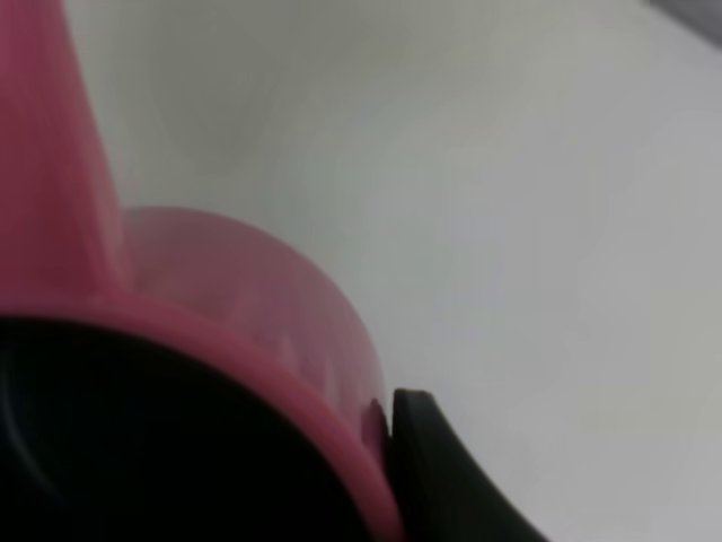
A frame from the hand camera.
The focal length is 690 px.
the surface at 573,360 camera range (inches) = 12.3
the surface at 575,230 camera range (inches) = 12.3
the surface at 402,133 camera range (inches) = 12.4
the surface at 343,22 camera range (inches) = 12.5
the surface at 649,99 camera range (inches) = 12.3
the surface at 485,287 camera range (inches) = 12.4
